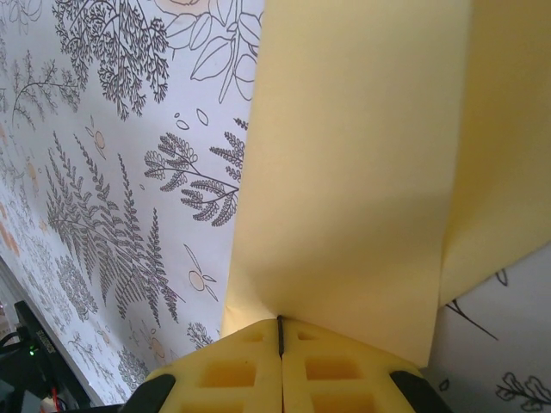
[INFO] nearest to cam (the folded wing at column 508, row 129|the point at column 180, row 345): folded wing at column 508, row 129
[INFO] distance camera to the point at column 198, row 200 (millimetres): 104
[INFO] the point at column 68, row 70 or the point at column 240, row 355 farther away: point at column 68, row 70
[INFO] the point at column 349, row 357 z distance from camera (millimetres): 69
